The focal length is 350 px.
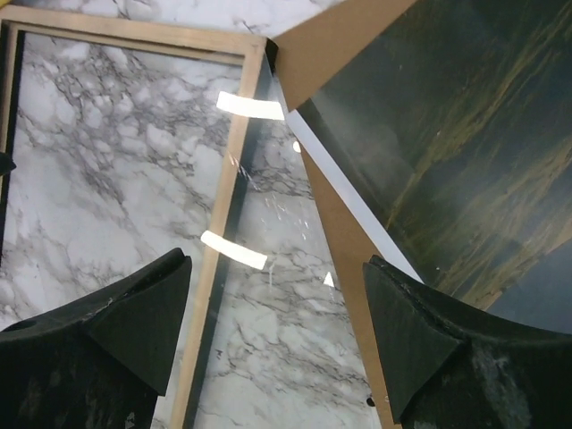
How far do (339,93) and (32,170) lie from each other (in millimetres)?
363

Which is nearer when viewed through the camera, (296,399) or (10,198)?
(296,399)

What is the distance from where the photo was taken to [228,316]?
0.313 m

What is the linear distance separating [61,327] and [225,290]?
0.245 metres

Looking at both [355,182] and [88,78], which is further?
[88,78]

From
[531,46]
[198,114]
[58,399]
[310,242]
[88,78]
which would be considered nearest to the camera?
[58,399]

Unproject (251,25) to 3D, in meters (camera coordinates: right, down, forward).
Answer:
(-0.030, -0.157, 0.285)

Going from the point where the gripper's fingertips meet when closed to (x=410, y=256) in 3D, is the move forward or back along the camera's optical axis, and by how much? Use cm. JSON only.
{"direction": "forward", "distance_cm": 9.8}

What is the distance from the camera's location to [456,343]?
0.215 feet

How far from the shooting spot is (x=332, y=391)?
0.923 feet

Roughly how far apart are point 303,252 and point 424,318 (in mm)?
202

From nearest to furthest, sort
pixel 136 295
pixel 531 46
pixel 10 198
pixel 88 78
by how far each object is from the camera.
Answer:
pixel 136 295
pixel 531 46
pixel 88 78
pixel 10 198

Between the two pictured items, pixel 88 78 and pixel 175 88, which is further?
pixel 88 78

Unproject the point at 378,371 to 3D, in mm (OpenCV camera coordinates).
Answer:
(67, 116, 262)

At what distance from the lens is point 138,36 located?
0.299m

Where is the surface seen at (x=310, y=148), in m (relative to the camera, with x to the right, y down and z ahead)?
(0.017, -0.052, 0.267)

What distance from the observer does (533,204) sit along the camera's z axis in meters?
0.218

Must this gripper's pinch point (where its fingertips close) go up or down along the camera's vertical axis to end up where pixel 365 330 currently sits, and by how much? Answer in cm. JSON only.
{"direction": "down", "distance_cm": 6.6}

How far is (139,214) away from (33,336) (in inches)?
11.77

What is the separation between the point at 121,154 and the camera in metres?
0.347

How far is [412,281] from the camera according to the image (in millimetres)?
108

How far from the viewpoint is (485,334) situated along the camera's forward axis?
0.066m

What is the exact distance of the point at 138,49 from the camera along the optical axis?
32.6 centimetres

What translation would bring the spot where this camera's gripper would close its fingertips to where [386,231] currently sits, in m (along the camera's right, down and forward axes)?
(0.076, -0.009, 0.103)

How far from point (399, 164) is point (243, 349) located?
8.02 inches

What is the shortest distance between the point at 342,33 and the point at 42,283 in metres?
0.420

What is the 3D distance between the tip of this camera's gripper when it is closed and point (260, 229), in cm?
14.7
